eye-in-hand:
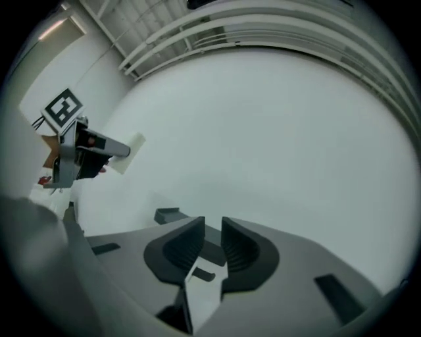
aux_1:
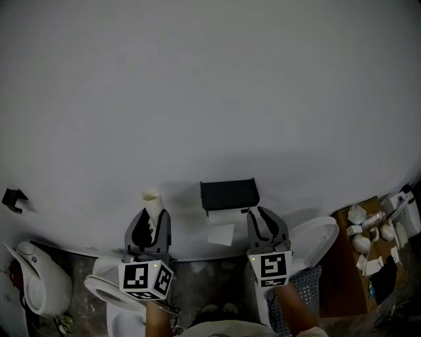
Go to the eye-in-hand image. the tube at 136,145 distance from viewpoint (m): 0.192
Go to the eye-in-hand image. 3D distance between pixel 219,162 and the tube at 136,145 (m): 0.213
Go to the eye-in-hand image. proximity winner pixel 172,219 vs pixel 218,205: pixel 172,219
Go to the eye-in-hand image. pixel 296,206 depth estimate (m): 0.181
